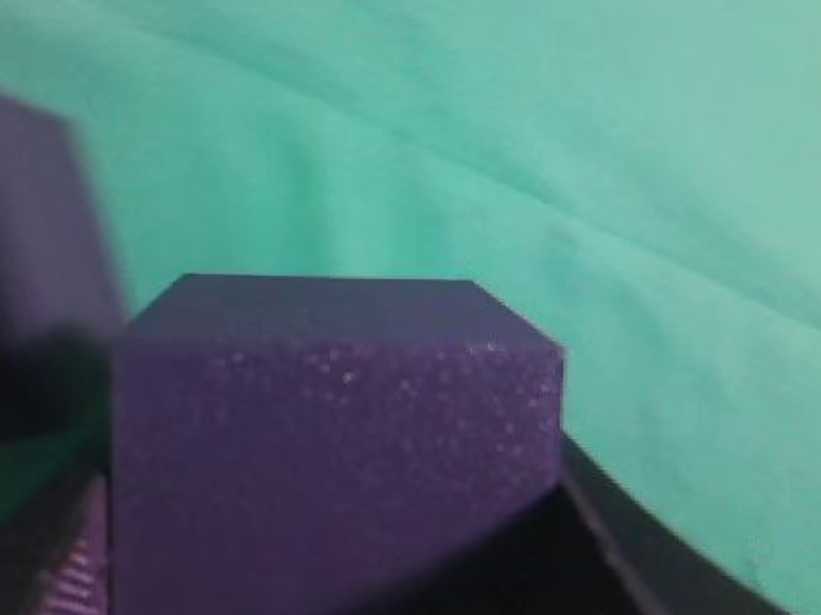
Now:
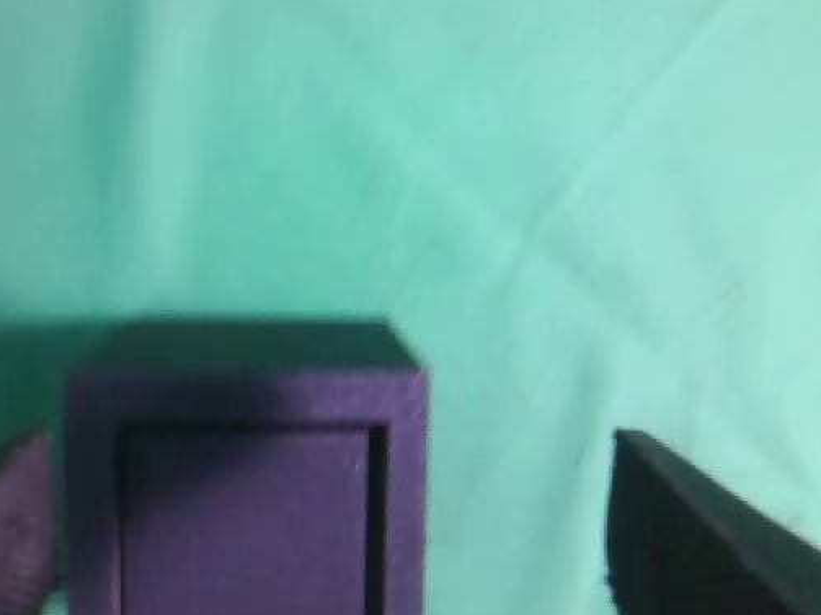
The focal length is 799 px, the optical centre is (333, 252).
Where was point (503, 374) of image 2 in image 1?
[227, 216]
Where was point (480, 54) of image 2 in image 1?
out of view
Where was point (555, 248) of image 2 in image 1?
[236, 82]
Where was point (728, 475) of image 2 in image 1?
[476, 252]
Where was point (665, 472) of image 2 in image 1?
on the gripper
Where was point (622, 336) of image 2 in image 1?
[328, 148]
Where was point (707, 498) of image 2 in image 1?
on the gripper
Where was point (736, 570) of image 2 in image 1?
on the gripper
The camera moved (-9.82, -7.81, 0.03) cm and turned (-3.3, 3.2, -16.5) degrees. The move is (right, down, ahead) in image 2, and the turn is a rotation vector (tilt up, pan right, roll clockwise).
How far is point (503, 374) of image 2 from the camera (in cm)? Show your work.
In image 1: (227, 216)
Lens distortion: small
Corrected for the turn = (227, 216) rotated by (3.3, -3.2, 16.5) degrees = (203, 134)
Shift in x = 203 - 503 = -300 px
Pixels from centre = 203 - 333 = -130 px
Depth = (focal length * move right - pixels from centre * move ahead) / shift = (799 * (-9.82) - (-130) * 0.03) / (-300) = (-7846.18 - (-3.9)) / (-300) = -7842.28 / (-300) = 26.1 cm
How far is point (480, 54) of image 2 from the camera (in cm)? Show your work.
In image 1: out of view, so can't triangulate
Estimated depth: about 24.8 cm
